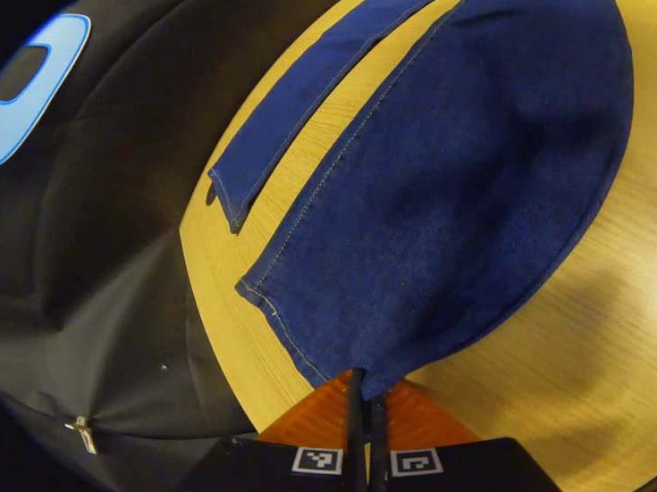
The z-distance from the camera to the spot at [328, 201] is 19.6 cm.
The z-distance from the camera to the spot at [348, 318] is 16.4 cm.
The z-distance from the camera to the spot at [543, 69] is 9.1 cm.
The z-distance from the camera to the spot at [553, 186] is 9.2 cm.
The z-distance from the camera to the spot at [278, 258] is 22.6 cm.
